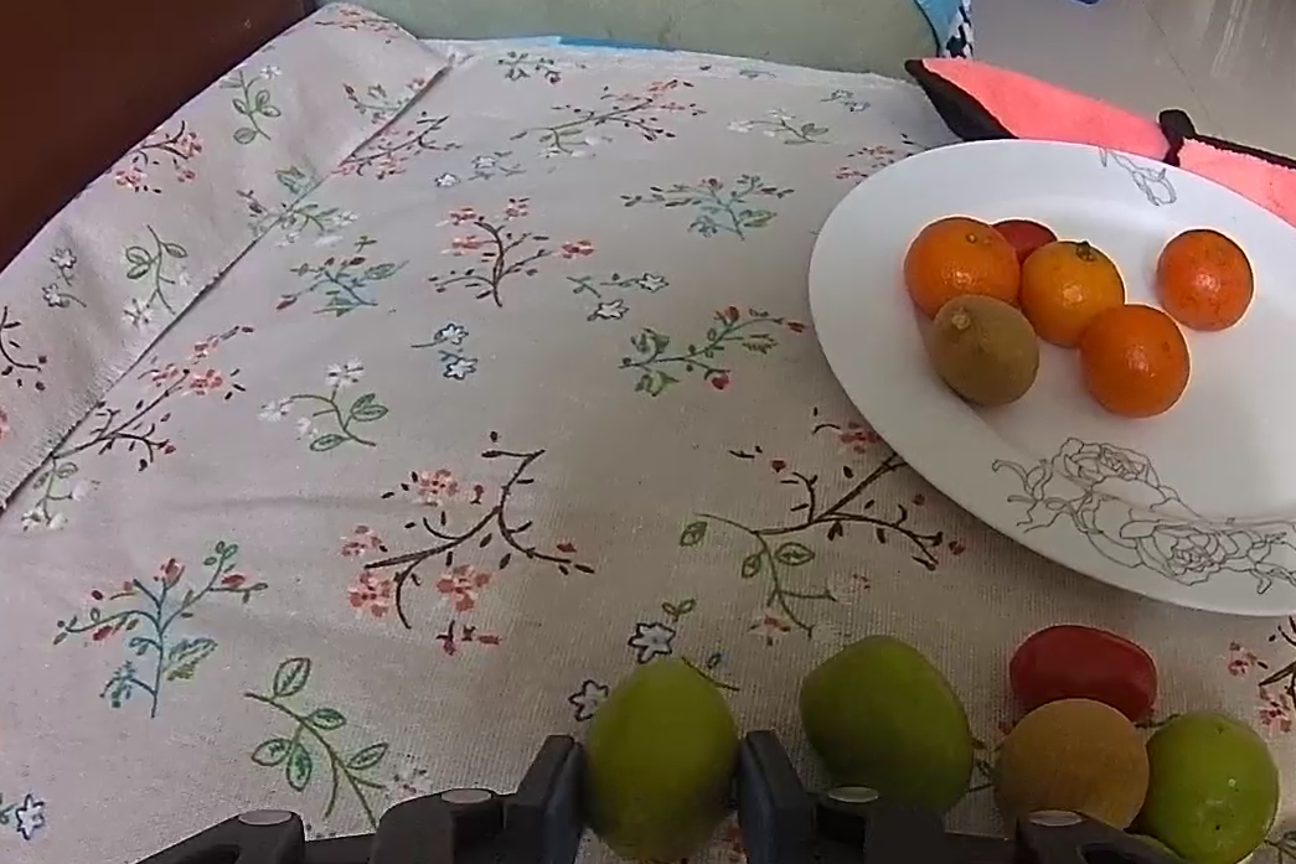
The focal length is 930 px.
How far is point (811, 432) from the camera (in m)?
0.226
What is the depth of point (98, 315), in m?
0.246
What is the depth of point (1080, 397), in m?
0.230
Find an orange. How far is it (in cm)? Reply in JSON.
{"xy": [1132, 346], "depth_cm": 21.0}
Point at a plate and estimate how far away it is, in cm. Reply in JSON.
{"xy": [1290, 486], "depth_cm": 21.0}
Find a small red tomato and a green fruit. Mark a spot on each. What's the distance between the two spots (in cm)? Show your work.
Small red tomato: pixel (1070, 660), depth ≈ 16.6 cm
Green fruit: pixel (884, 715), depth ≈ 15.3 cm
Offset in the image plane ≈ 4.1 cm
Depth offset = 16.6 - 15.3 = 1.3 cm
Distance = √(offset in the image plane² + depth offset²) = √(4.1² + 1.3²) = 4.3 cm
